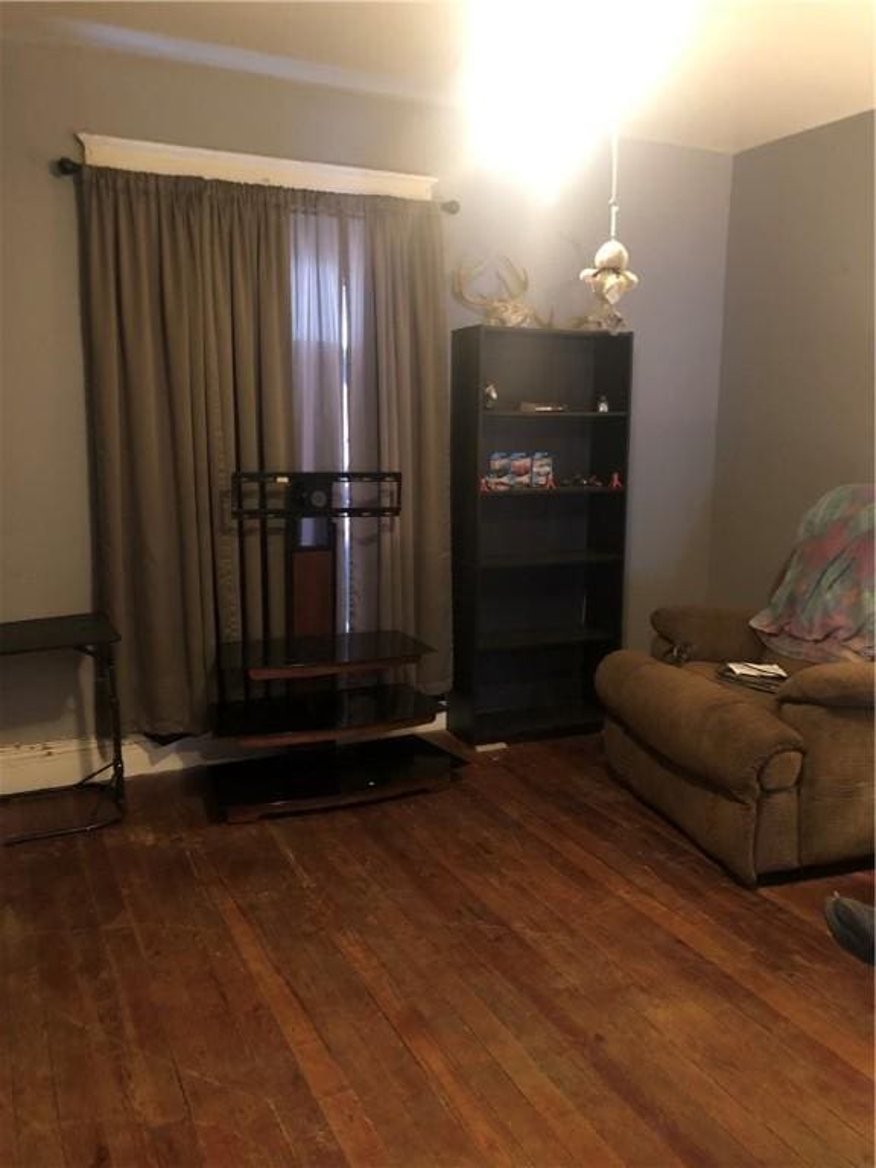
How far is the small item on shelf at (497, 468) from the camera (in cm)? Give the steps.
Endpoints: (497, 451), (497, 490)
Real size: about 16.6 cm
Apparent size = 490 - 451 = 39 px
Focal length: about 930 px
Distance = focal length * real size / apparent size = 930 * 16.6 / 39 = 395.8 cm
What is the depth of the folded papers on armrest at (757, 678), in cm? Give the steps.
Endpoints: (719, 672), (788, 677)
Real size: about 23.4 cm
Apparent size = sqrt((788 - 719)^2 + (677 - 672)^2) = 69 px
Distance = focal length * real size / apparent size = 930 * 23.4 / 69 = 315.4 cm
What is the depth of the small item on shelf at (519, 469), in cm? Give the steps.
Endpoints: (520, 452), (520, 486)
Real size: about 14.3 cm
Apparent size = 486 - 452 = 34 px
Distance = focal length * real size / apparent size = 930 * 14.3 / 34 = 391.1 cm
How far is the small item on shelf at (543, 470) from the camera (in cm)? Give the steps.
Endpoints: (542, 452), (542, 488)
Real size: about 15.2 cm
Apparent size = 488 - 452 = 36 px
Distance = focal length * real size / apparent size = 930 * 15.2 / 36 = 392.7 cm
